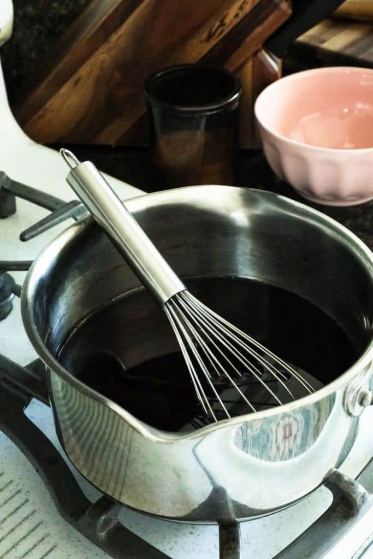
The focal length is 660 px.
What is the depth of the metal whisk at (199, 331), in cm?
36.9
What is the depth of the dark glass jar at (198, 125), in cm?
56.4
